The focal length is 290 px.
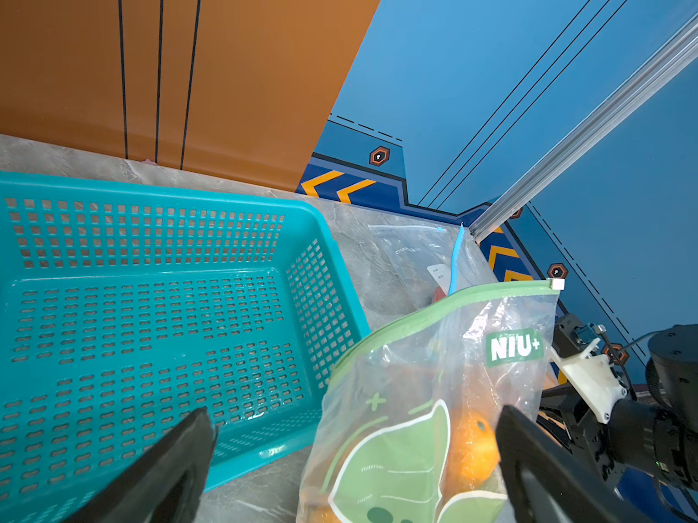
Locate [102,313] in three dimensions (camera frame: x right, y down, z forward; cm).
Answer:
(-25.9, 5.1, 31.7)

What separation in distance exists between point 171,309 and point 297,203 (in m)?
0.192

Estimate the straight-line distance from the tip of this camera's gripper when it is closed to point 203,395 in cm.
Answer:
28.5

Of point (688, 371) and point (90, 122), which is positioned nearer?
point (688, 371)

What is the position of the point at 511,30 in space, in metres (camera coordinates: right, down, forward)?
(0.259, -0.346, 0.455)

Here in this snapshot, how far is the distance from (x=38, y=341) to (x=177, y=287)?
12.3 centimetres

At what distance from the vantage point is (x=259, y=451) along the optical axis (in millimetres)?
227

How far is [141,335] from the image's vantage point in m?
0.322

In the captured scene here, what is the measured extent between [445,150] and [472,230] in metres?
0.356

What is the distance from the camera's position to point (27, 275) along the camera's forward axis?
30.0 cm

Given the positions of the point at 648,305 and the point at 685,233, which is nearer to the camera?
the point at 685,233

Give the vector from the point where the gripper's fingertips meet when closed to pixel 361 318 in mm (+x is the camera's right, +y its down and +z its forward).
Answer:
(12, 13, 248)

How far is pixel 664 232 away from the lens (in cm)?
56.5

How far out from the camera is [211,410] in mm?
315

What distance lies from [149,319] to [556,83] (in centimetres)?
77.4

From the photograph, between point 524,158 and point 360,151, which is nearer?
point 360,151

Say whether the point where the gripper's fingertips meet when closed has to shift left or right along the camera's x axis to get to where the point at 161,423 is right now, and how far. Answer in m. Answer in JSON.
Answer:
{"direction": "left", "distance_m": 0.183}

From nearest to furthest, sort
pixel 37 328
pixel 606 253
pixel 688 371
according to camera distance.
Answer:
pixel 688 371 → pixel 37 328 → pixel 606 253

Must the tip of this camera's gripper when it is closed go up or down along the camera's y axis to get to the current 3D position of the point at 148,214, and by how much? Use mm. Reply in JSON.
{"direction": "up", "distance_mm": 95}

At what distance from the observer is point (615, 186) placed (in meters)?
0.633

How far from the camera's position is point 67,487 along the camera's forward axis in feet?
0.796

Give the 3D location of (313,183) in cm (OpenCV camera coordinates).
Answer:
(-7.2, -15.1, 60.2)

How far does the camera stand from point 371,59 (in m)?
0.437

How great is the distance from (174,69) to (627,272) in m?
0.889

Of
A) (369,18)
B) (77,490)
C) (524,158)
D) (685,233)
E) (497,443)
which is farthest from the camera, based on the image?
(524,158)

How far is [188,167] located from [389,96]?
358 mm

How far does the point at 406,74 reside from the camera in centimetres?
47.0
